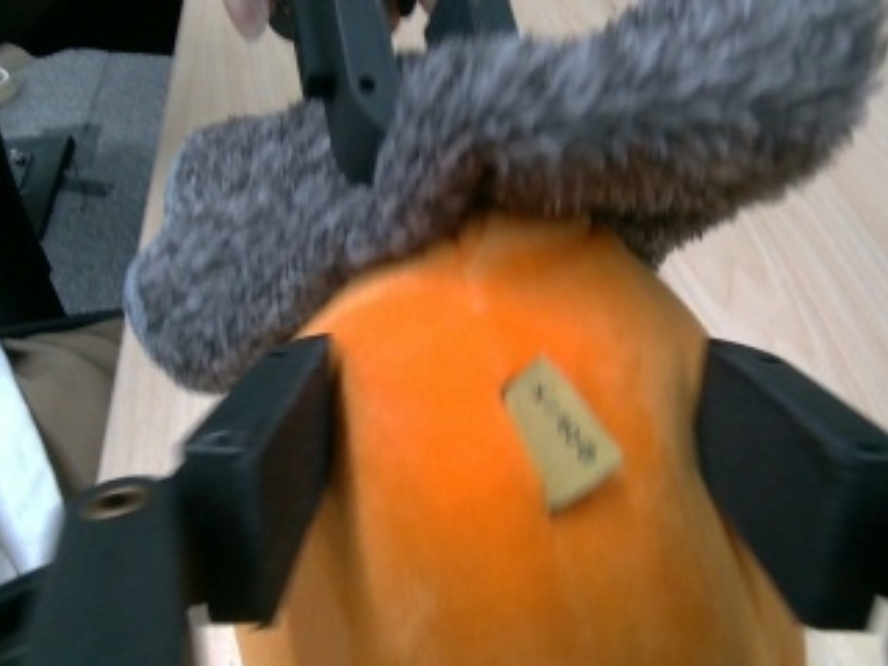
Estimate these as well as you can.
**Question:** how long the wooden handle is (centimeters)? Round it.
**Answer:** No wooden handle in view

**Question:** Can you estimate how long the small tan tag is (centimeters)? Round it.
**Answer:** 2

